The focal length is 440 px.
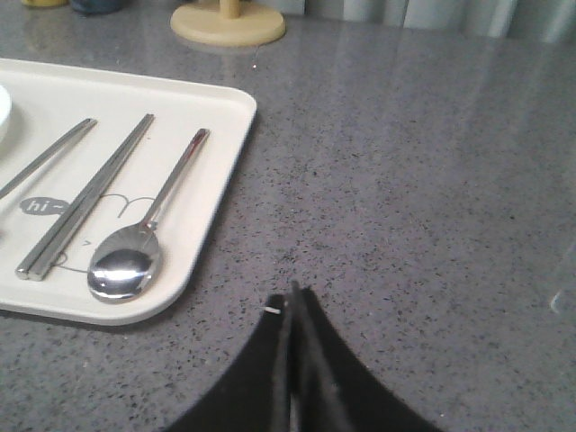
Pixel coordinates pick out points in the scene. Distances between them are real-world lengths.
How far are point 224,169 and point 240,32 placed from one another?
0.28m

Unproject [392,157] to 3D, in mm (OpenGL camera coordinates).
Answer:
(90, 40, -372)

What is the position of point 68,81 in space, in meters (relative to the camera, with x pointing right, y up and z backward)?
(-0.209, 0.120, -0.433)

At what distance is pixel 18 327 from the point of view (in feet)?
0.74

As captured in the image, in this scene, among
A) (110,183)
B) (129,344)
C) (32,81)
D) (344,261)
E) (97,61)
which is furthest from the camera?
(97,61)

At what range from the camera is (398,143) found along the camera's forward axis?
0.39 metres

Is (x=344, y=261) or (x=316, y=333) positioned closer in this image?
(x=316, y=333)

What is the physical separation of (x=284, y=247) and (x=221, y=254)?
0.04m

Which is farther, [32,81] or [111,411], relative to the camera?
[32,81]

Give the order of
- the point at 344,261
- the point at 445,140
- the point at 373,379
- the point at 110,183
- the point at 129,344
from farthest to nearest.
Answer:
the point at 445,140
the point at 110,183
the point at 344,261
the point at 129,344
the point at 373,379

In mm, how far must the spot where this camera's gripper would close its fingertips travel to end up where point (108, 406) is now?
126

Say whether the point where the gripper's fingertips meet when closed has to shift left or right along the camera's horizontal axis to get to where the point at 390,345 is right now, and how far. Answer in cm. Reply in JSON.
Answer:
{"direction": "right", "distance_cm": 5.1}

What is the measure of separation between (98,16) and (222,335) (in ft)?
1.75

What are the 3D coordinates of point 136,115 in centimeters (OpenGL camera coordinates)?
(-13.2, 8.0, -39.5)

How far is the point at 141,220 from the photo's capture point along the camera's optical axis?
0.922 feet

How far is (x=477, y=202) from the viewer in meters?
0.33

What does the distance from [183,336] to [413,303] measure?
0.13 metres

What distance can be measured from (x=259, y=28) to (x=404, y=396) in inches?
19.02

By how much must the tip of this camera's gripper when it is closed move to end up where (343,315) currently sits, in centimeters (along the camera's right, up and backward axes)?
(2.9, -2.8, -12.6)

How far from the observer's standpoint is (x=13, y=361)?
0.688 feet

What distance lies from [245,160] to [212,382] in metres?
0.19

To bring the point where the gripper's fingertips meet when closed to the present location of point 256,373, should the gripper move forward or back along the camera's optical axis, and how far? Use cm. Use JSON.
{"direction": "back", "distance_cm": 4.0}

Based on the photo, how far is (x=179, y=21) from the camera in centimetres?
56.8

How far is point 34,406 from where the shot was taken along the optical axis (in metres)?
0.19

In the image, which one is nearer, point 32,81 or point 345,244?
point 345,244

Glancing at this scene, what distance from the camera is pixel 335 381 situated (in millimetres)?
73

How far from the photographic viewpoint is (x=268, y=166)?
35.0cm
